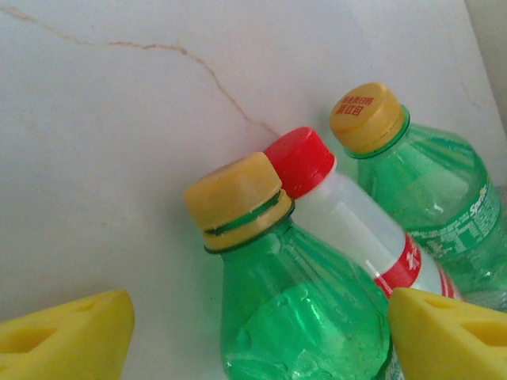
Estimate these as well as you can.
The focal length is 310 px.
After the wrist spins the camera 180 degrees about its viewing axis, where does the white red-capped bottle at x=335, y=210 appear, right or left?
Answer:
left
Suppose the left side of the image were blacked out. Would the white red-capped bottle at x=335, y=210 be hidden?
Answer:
no
